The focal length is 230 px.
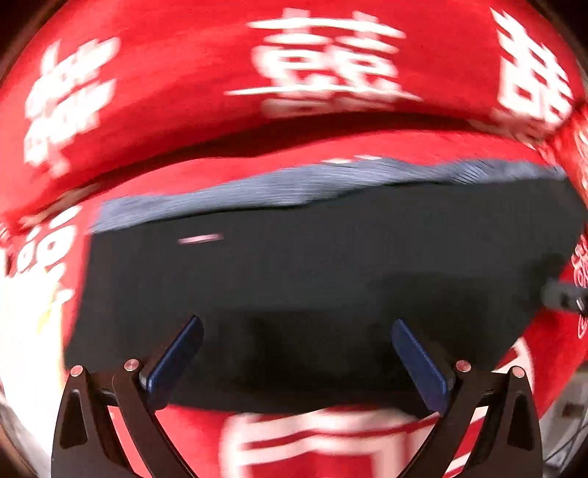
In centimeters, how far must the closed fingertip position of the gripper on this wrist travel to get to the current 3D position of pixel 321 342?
3.3

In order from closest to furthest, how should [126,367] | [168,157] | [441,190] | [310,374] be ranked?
[126,367] → [310,374] → [441,190] → [168,157]

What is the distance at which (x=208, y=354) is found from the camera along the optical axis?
0.441ft

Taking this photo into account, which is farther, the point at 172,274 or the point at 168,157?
the point at 168,157

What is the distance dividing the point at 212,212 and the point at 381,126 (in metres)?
0.216

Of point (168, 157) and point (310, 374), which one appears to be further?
point (168, 157)

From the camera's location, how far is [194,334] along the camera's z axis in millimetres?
98

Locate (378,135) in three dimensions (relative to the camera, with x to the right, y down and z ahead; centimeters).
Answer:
(9.9, -13.6, 23.4)

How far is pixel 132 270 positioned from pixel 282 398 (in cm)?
14.6

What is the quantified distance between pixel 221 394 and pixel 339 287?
0.113 m

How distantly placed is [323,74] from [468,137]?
0.232 metres

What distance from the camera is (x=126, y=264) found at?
14.6 cm

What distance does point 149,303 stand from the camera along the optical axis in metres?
0.138

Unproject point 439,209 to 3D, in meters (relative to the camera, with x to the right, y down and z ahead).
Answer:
(0.121, -0.034, 0.162)

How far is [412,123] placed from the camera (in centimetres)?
22.6

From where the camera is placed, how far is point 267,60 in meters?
0.149

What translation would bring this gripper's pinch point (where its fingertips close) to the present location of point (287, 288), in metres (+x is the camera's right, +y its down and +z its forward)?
(-0.005, -0.008, 0.026)

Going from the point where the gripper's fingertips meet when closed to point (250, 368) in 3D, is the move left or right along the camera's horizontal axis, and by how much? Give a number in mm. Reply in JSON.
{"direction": "left", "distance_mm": 30}

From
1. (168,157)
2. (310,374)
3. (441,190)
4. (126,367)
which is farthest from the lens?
(168,157)

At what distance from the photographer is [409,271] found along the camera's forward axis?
15.1 centimetres

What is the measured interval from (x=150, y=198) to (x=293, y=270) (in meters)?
0.146

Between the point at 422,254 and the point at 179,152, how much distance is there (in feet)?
0.885

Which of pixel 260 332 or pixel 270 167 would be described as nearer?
pixel 260 332

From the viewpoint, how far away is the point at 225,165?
229 millimetres

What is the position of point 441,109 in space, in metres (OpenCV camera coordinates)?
(0.172, -0.166, 0.187)

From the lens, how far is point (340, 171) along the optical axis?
0.608 ft

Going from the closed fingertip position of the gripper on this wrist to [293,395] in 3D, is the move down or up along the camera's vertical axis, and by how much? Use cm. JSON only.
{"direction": "down", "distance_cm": 6.0}
